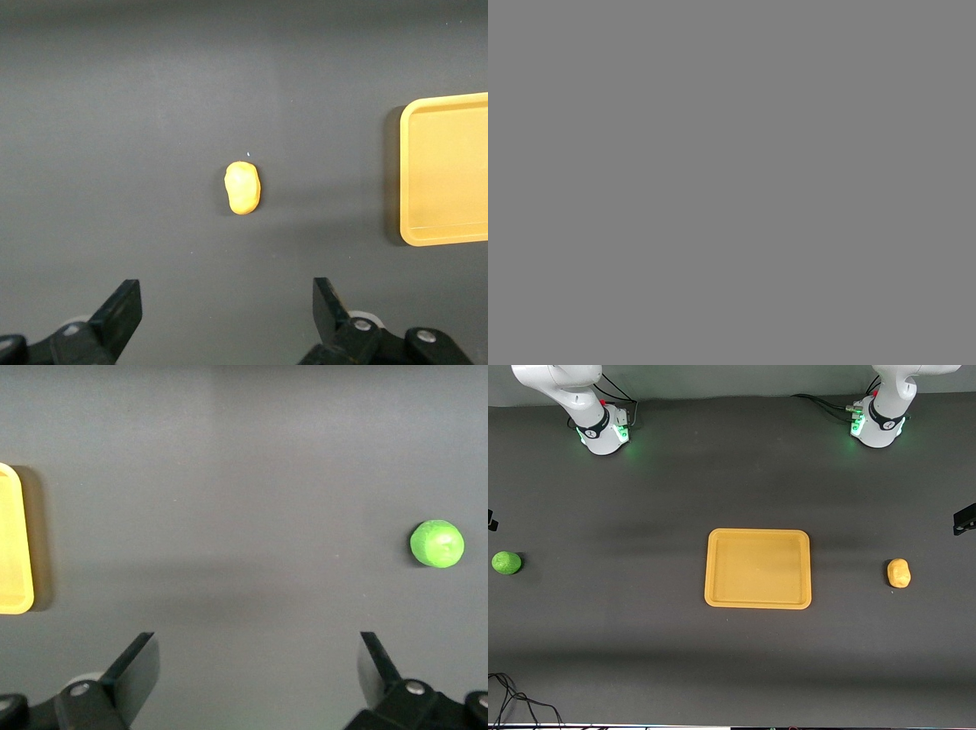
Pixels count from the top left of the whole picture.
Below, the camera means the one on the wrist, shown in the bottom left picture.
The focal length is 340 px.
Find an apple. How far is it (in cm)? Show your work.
Position in the image: (436, 543)
Opposite edges: (436, 520), (436, 567)
Size in pixels = 567 − 520 = 47 px
Actual size ≈ 7.3 cm
Depth = focal length × actual size / size in pixels = 340 × 7.3 / 47 = 52.8 cm
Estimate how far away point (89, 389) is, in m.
0.548
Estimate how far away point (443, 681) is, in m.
0.612
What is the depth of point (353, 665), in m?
0.613
